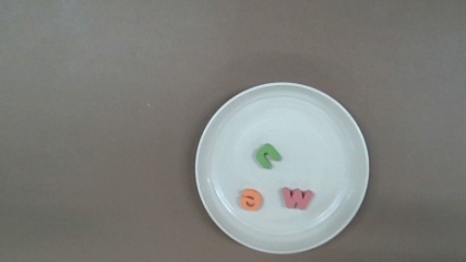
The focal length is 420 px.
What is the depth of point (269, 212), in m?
0.509
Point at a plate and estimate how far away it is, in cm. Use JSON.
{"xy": [319, 157], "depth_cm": 49.7}
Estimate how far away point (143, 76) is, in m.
0.504
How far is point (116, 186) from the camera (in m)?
0.522
